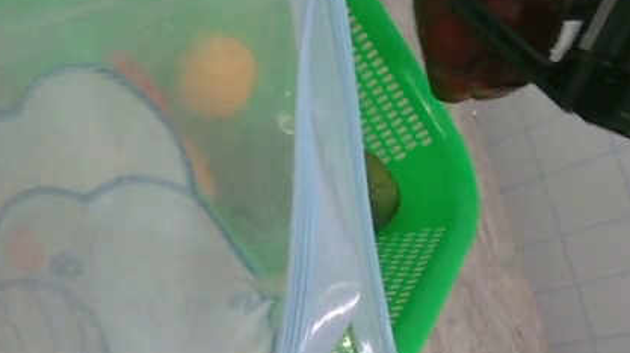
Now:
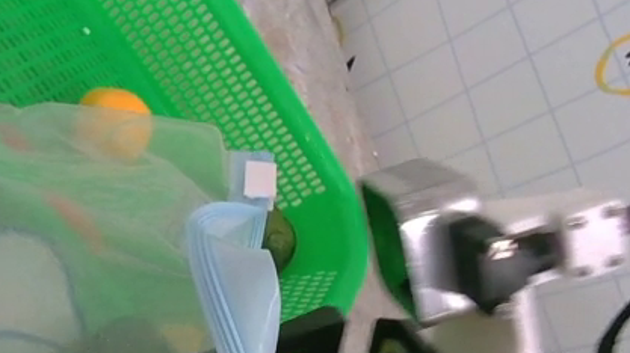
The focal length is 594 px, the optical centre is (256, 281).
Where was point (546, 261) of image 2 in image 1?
moved
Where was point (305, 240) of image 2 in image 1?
[410, 196]
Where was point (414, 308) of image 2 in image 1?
moved
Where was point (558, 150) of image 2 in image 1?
out of view
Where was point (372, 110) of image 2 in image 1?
hidden
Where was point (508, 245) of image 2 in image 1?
moved
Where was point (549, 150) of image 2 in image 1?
out of view
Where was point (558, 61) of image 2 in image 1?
out of view
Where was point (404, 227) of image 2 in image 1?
moved
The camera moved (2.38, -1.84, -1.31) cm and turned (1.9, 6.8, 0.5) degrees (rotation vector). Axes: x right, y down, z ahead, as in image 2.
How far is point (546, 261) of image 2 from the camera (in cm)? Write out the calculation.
Same point in image 1: it moved, so can't triangulate
Depth ≈ 15.4 cm
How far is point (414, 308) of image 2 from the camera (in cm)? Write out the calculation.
Same point in image 1: it moved, so can't triangulate
Depth ≈ 16.7 cm
